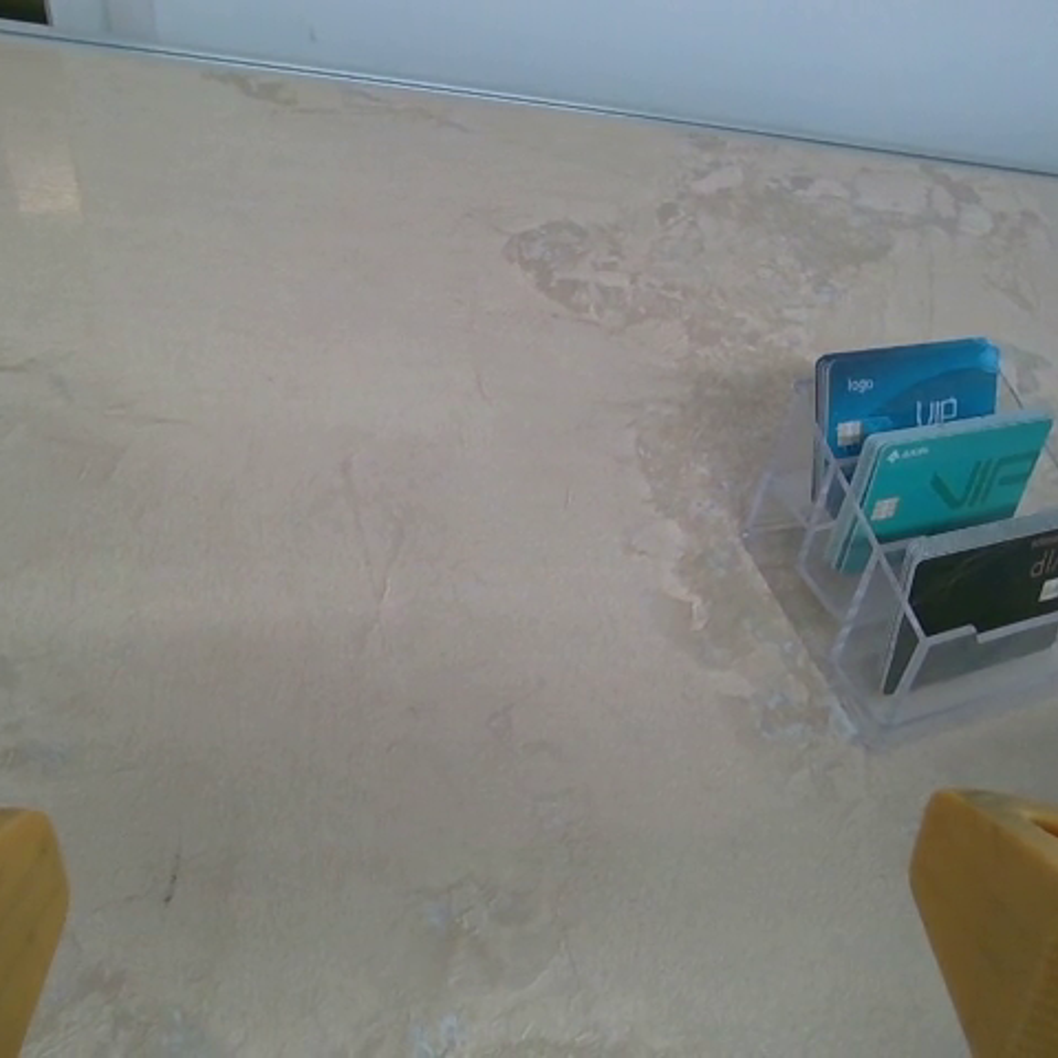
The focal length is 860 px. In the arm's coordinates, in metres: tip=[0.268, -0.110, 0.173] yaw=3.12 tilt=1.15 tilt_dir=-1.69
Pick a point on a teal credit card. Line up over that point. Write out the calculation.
Teal credit card: pixel (953, 474)
Where the gripper would land: (343, 1051)
Offset right in the image ≈ 0.200 m
Offset up in the image ≈ 0.179 m
Image right, in the arm's axes = (cos(yaw), sin(yaw)) = (cos(3.12), sin(3.12)) = (-1.000, 0.022)
Image up, in the arm's axes = (-sin(yaw), cos(yaw)) = (-0.022, -1.000)
Move = offset right · image right + offset up · image up = 0.200 · (-1.000, 0.022) + 0.179 · (-0.022, -1.000) = (-0.204, -0.175) m
Goal = tip + move = (0.268, -0.110) + (-0.204, -0.175) = (0.064, -0.285) m
Distance to move = √((-0.204)² + (-0.175)²) = 0.269 m
Already lined up (within 0.02 m)? 0.269 ≥ 0.02, so no
